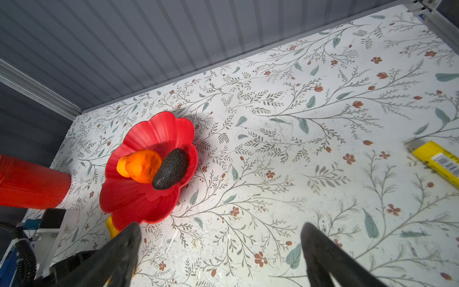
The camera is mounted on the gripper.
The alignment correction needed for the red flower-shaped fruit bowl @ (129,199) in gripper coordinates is 20.8 centimeters to the left and 19.7 centimeters down.
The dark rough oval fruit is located 25.4 centimeters from the end effector's fingertips.
